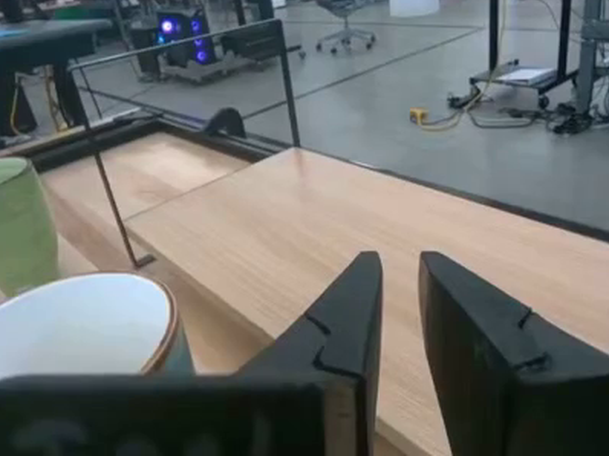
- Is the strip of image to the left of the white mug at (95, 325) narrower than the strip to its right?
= yes
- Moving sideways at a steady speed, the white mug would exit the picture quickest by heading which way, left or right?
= left
